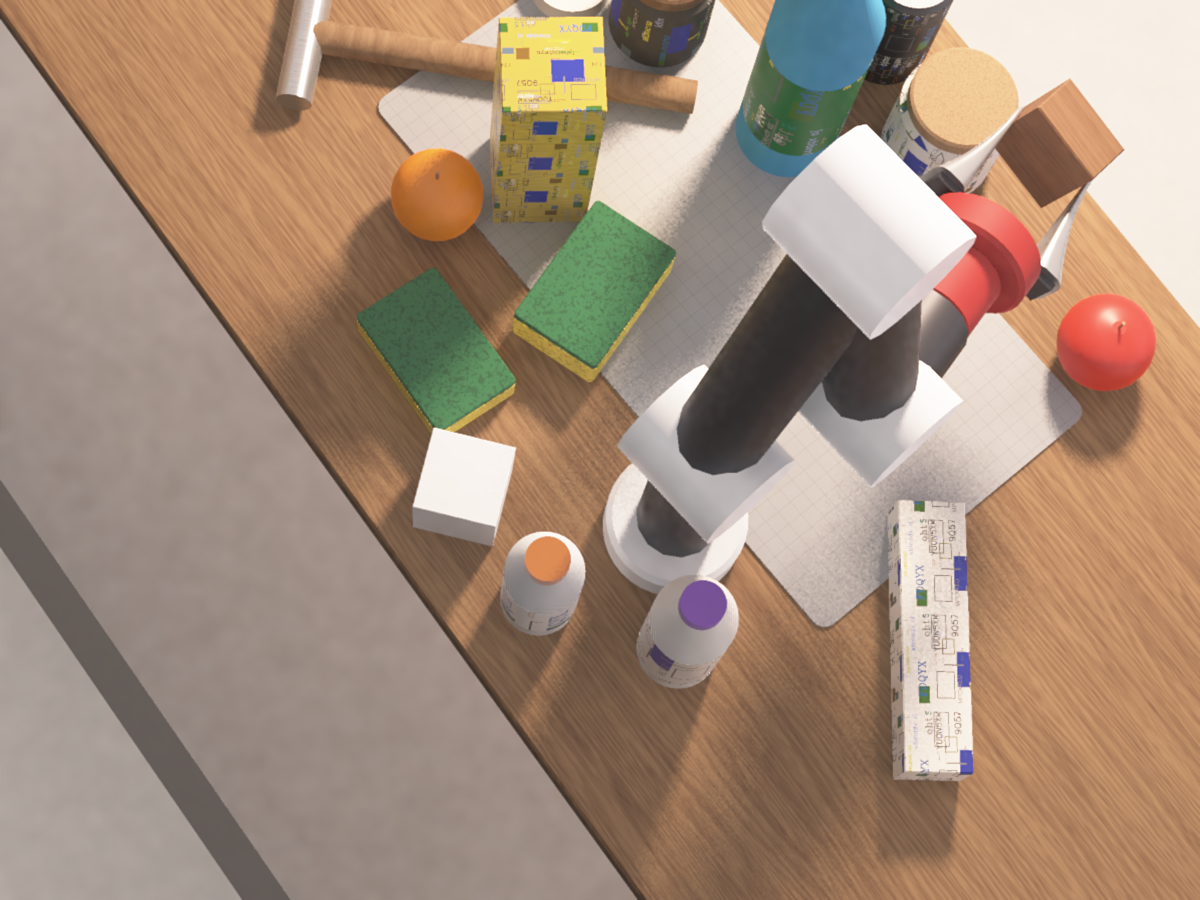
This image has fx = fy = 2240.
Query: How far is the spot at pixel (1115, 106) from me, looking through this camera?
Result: I'd estimate 2.61 metres.
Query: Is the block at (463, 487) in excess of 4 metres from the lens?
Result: no
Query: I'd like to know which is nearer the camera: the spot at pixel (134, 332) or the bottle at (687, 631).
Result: The bottle at (687, 631) is closest.
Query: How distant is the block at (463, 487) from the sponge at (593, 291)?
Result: 0.18 metres
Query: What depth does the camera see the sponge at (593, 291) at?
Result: The camera is 1.59 metres from the sponge at (593, 291).
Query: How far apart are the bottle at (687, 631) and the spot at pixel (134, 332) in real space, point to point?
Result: Around 1.18 metres, point to point.
